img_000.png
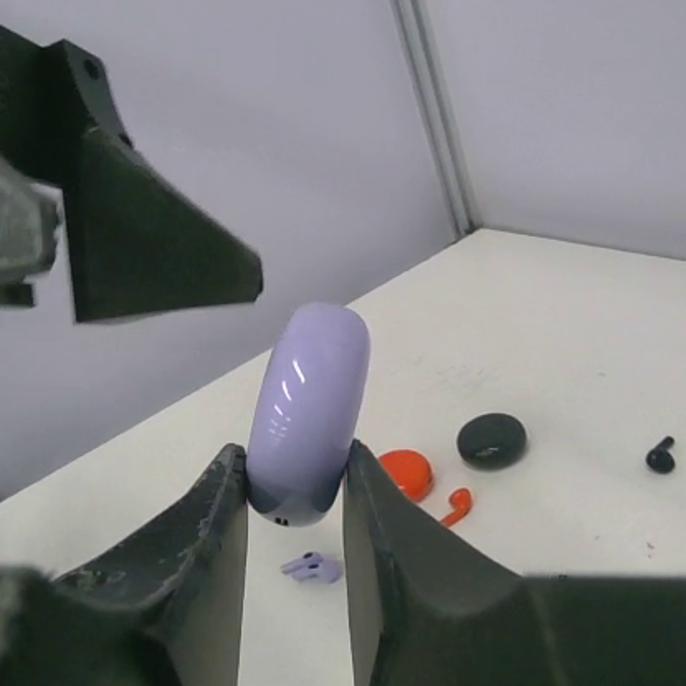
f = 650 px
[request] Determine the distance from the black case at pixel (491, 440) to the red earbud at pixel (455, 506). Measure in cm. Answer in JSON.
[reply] {"result_cm": 5.7}
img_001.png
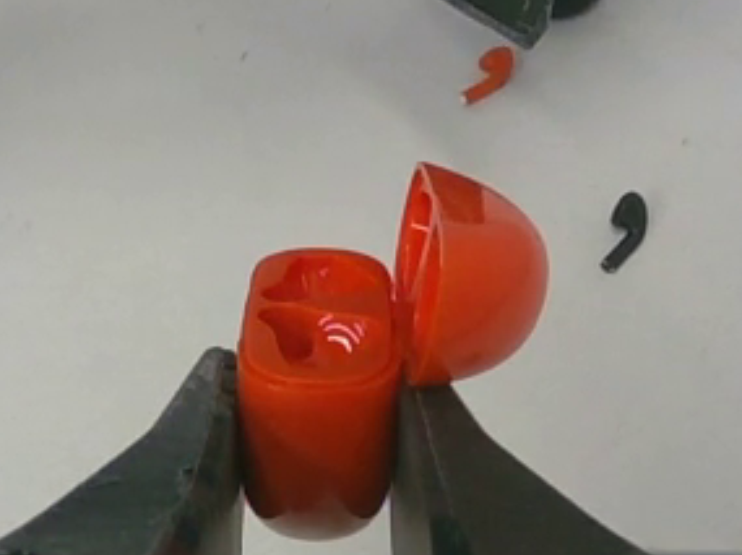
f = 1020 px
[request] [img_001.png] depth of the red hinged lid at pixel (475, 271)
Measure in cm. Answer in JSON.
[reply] {"result_cm": 12.2}
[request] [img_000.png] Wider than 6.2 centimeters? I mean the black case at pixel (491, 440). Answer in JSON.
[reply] {"result": false}
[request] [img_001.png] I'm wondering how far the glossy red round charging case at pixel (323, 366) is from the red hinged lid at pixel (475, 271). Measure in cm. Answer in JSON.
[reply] {"result_cm": 2.1}
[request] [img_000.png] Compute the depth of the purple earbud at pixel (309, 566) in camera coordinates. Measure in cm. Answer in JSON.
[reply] {"result_cm": 42.6}
